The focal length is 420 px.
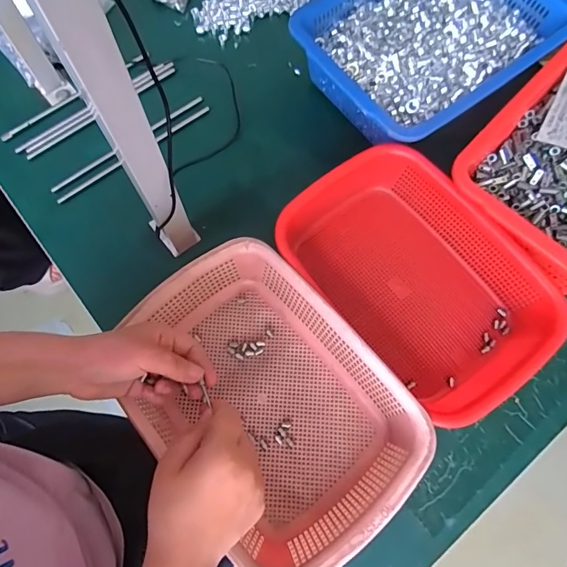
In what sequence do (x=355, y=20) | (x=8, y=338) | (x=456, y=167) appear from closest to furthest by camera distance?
(x=8, y=338)
(x=456, y=167)
(x=355, y=20)

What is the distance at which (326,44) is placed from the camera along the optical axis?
562 millimetres

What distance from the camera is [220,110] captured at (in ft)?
1.948

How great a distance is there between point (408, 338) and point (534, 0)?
1.583ft

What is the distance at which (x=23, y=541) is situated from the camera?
26.3 cm

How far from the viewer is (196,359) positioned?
1.181 ft

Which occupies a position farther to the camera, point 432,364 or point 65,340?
point 432,364

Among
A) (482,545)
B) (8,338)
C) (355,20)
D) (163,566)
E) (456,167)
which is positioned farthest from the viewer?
(482,545)

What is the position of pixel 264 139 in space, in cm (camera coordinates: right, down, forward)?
(-2.9, -20.5, 59.5)

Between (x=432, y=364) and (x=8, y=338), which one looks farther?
(x=432, y=364)

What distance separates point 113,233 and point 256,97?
0.287 metres

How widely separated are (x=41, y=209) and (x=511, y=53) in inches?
25.34

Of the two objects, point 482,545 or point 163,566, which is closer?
point 163,566

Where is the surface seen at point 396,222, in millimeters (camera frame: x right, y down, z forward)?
(140, -77, 536)

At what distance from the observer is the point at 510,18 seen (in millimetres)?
578

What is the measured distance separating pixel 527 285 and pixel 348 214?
21.5 cm

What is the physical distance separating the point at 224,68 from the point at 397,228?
13.24 inches

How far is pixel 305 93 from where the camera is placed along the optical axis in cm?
62.4

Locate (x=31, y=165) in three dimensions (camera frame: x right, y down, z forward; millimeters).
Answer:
(-351, -164, 561)

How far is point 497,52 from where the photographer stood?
1.819 ft

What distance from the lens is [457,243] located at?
528mm

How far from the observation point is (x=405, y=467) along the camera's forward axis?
1.294ft

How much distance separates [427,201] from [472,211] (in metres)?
0.062
